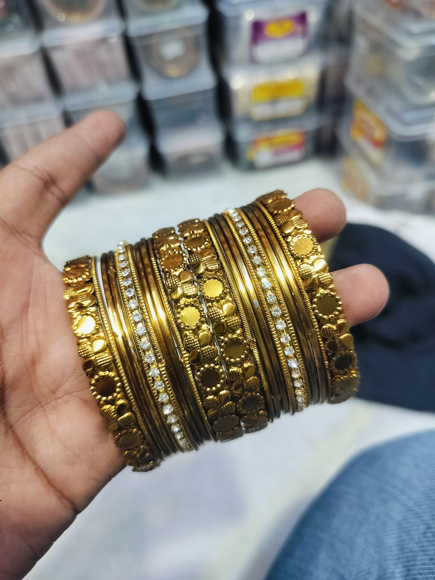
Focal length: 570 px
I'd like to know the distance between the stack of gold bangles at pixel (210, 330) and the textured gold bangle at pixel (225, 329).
About 5 mm.

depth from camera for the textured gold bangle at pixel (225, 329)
167 mm, roughly.

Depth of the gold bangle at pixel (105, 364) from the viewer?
Around 167 mm.

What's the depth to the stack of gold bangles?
The camera is 168 mm from the stack of gold bangles.

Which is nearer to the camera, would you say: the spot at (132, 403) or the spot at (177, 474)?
The spot at (132, 403), it seems.

